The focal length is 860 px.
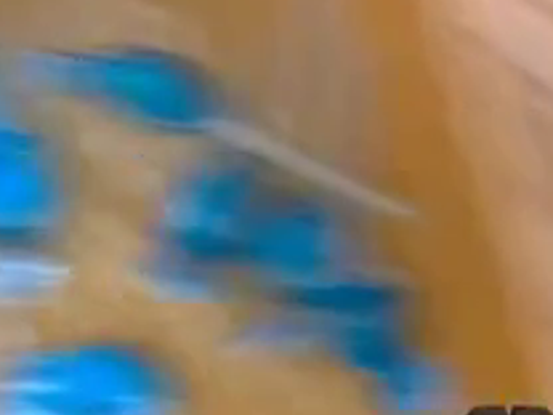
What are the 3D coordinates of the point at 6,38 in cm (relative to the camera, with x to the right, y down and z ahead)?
(-6.6, -4.1, 23.8)

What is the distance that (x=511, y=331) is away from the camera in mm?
224

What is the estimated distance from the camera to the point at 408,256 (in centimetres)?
22.7

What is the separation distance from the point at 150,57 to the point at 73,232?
50 mm

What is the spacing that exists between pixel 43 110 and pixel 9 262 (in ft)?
0.133

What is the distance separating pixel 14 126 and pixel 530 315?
14.2 centimetres

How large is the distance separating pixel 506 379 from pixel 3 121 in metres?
0.147

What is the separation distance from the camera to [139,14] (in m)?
0.233

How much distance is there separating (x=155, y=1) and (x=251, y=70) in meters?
0.029

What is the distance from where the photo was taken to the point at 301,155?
9.06 inches

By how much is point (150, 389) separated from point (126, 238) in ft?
0.138

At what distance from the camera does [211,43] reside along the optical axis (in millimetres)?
231

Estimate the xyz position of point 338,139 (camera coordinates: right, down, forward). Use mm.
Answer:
(17, -17, 229)

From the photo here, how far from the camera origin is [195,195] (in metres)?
0.234

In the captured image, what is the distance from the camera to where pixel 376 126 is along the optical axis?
0.227m

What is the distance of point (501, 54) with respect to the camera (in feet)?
0.728

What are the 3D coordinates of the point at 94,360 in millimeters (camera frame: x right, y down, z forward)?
(-48, 42, 244)

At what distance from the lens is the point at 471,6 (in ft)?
0.730
